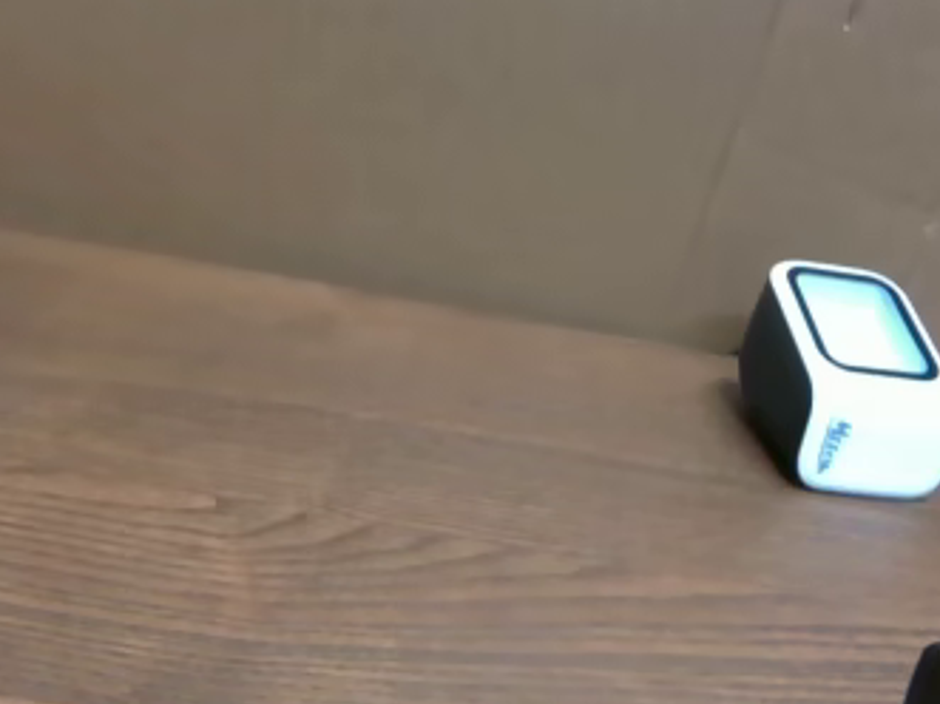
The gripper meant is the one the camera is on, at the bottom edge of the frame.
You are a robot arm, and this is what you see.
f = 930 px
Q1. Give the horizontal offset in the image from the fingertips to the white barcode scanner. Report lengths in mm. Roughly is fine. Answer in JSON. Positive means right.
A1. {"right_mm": 231}

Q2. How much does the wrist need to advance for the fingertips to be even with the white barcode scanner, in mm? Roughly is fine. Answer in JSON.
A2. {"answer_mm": 355}

